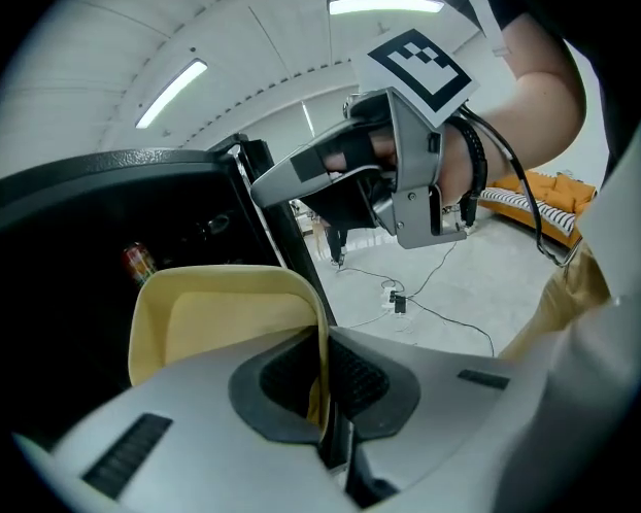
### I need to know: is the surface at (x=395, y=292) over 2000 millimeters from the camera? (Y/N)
N

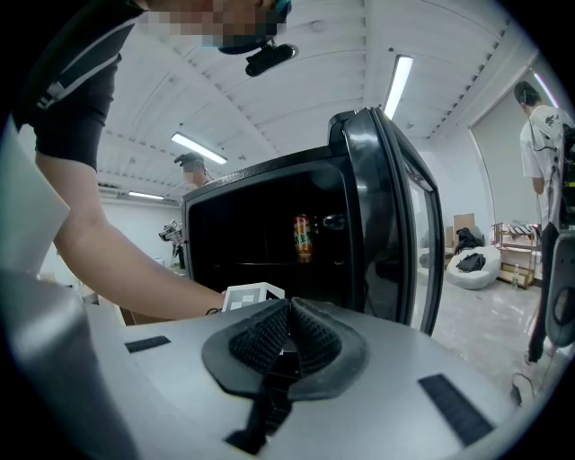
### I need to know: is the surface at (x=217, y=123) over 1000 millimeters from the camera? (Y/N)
Y

